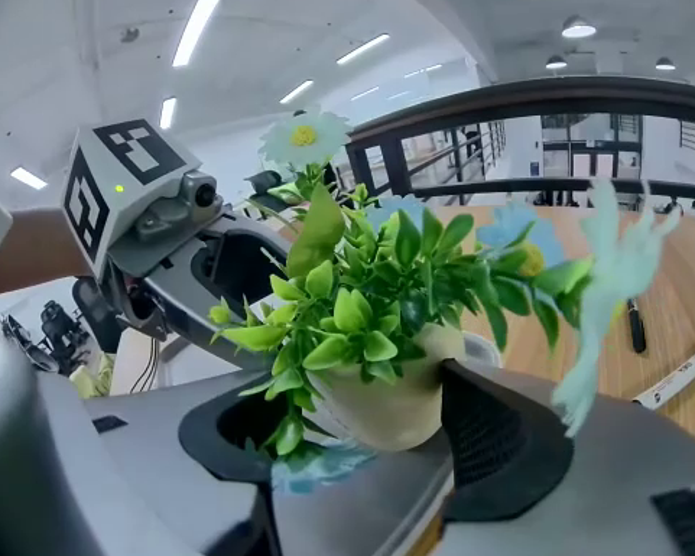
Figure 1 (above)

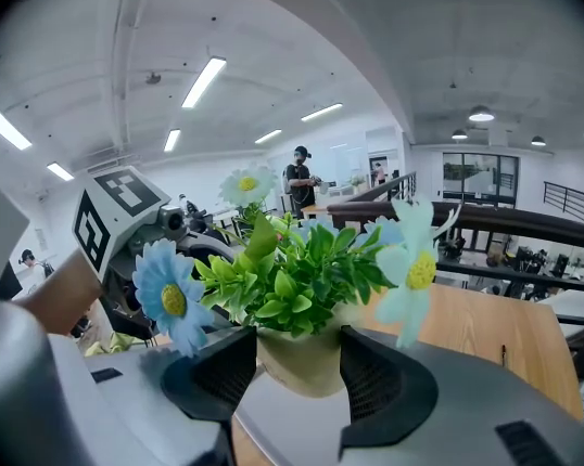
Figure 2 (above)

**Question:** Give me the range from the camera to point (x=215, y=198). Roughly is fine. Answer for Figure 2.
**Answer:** Looks like 19 ft.

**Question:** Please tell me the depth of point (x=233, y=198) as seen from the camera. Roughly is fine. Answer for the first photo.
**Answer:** It's roughly 18 ft from the lens.

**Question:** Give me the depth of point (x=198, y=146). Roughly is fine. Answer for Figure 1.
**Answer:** Looks like 14 ft.

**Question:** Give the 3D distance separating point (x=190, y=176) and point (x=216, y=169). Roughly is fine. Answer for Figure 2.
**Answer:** Approximately 3 ft.

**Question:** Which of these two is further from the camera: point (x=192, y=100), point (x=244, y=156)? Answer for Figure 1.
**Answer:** It would be point (x=244, y=156).

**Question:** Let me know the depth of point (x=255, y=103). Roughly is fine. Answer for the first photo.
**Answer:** Roughly 16 ft.

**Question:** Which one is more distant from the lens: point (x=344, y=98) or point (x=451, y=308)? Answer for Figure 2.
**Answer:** I'd go with point (x=344, y=98).

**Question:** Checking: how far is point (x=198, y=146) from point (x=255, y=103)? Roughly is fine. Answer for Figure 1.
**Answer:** Somewhere around 7 ft.

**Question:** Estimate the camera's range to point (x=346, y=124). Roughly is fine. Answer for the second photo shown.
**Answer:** It's 15 ft away.

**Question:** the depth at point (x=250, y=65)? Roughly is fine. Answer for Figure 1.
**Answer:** Approximately 11 ft.

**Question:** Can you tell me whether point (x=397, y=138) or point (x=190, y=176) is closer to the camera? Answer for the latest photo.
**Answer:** Point (x=397, y=138), by the look of it.

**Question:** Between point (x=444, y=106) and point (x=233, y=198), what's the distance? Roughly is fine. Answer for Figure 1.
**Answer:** It comes to 20 ft.

